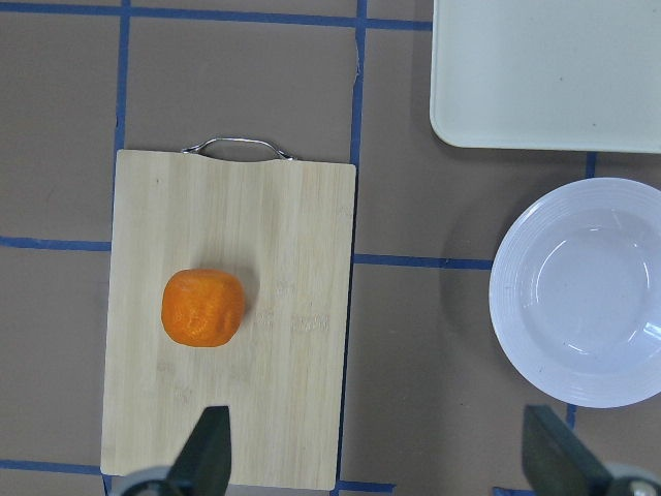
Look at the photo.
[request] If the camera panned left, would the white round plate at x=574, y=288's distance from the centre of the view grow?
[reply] yes
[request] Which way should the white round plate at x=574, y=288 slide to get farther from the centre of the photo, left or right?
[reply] right
